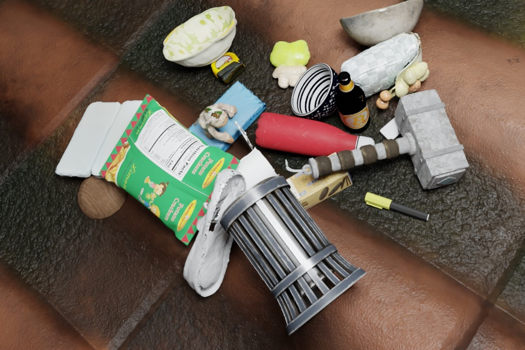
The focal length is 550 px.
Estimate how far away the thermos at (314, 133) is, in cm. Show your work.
Opposite edges: (257, 122), (374, 142)
Physical size across the view ~ 24.2 cm
Size in pixels = sqrt((374 - 257)**2 + (142 - 122)**2) = 119 px
Distance from the camera = focal length * physical size / size in pixels = 550 * 24.2 / 119 = 111.8 cm
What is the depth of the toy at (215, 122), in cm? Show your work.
Opposite edges: (224, 103), (224, 142)
Physical size across the view ~ 7.9 cm
Size in pixels = 142 - 103 = 39 px
Distance from the camera = focal length * physical size / size in pixels = 550 * 7.9 / 39 = 111.4 cm
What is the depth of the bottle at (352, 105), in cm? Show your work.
Opposite edges: (344, 71), (357, 133)
Physical size across the view ~ 12.3 cm
Size in pixels = sqrt((357 - 344)**2 + (133 - 71)**2) = 63 px
Distance from the camera = focal length * physical size / size in pixels = 550 * 12.3 / 63 = 107.4 cm
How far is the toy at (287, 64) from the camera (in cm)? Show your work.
Opposite edges: (283, 41), (284, 88)
Physical size across the view ~ 10.6 cm
Size in pixels = sqrt((284 - 283)**2 + (88 - 41)**2) = 47 px
Distance from the camera = focal length * physical size / size in pixels = 550 * 10.6 / 47 = 124.0 cm
